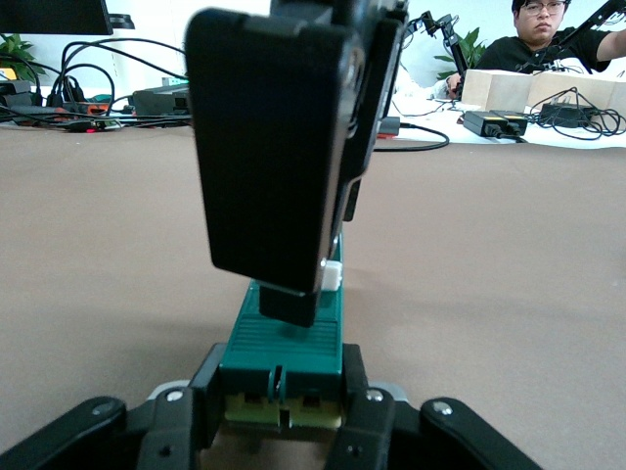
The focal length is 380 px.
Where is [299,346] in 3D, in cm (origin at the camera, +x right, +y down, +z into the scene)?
(-0.6, 3.9, 13.9)

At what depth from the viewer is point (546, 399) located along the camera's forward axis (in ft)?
0.510

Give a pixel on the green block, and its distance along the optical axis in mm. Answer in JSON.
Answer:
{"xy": [287, 339], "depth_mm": 142}

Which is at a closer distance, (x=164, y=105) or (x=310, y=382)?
(x=310, y=382)

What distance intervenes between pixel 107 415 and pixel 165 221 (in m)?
0.222

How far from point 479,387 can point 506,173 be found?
354mm

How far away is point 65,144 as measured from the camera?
53.8 centimetres

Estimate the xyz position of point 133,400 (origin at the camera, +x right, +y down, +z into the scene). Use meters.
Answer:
(-0.073, 0.065, 0.151)

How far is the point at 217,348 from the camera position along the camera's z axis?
5.98 inches

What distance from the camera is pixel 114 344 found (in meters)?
0.181

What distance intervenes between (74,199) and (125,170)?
0.090 meters

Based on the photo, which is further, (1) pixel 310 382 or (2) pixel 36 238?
(2) pixel 36 238

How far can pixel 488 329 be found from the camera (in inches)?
7.67

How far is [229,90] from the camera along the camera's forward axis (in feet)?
0.265

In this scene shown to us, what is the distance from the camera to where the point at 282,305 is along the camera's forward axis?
0.139 metres

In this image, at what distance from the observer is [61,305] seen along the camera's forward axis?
206 mm

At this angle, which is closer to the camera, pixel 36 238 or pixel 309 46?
pixel 309 46

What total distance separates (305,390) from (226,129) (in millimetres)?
90
